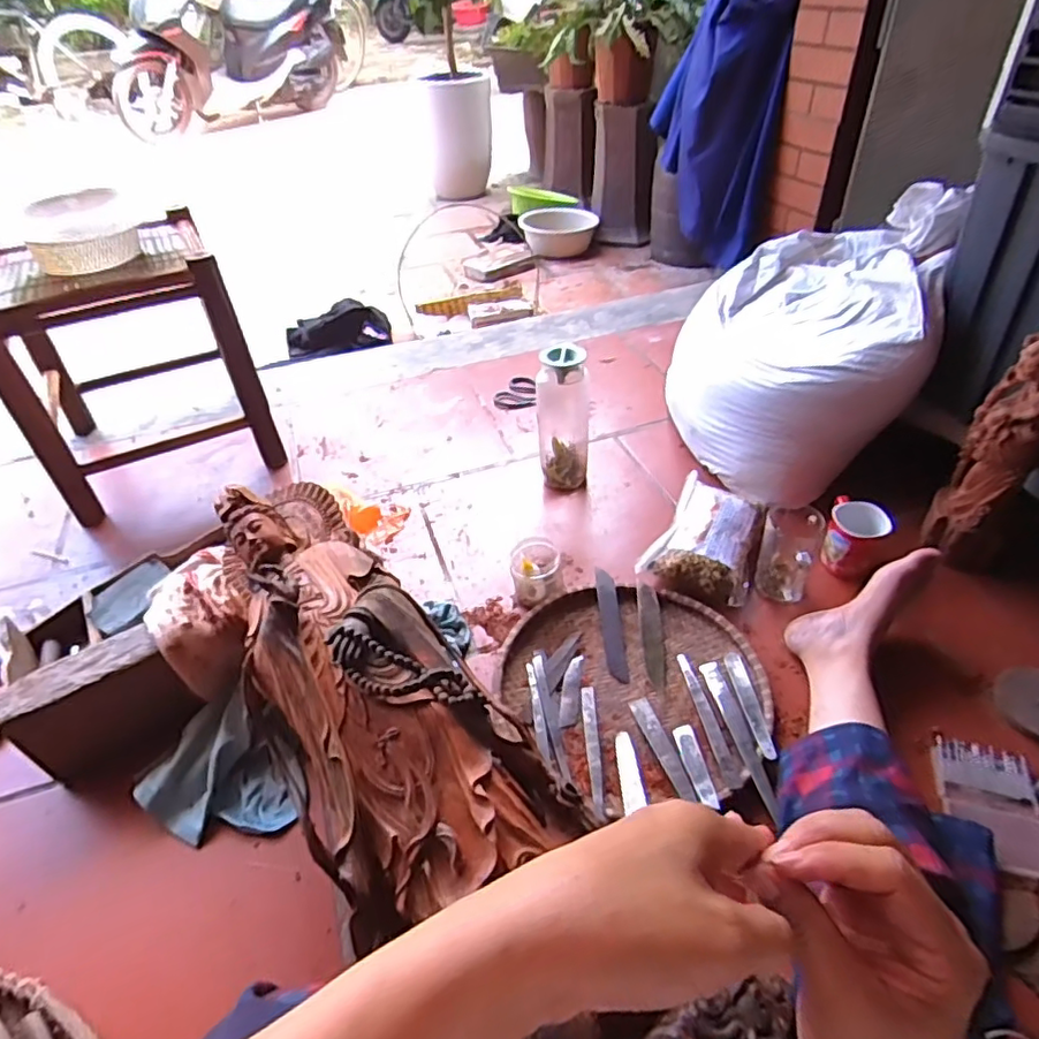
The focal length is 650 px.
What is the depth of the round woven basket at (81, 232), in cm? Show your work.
Edge pixels: (25, 245), (134, 220)
Physical size ≈ 19.0 cm
Apparent size = sqrt((134 - 25)^2 + (245 - 220)^2) = 112 px
Distance = focal length * physical size / apparent size = 650 * 19.0 / 112 = 110.3 cm
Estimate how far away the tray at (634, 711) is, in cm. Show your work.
Edge pixels: (495, 694), (773, 696)
Physical size ≈ 35.4 cm
Apparent size = sqrt((773 - 495)^2 + (696 - 694)^2) = 278 px
Distance = focal length * physical size / apparent size = 650 * 35.4 / 278 = 82.8 cm
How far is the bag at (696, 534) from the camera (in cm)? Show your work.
Edge pixels: (739, 496), (683, 595)
Physical size ≈ 17.2 cm
Apparent size = sqrt((739 - 683)^2 + (595 - 496)^2) = 114 px
Distance = focal length * physical size / apparent size = 650 * 17.2 / 114 = 98.1 cm
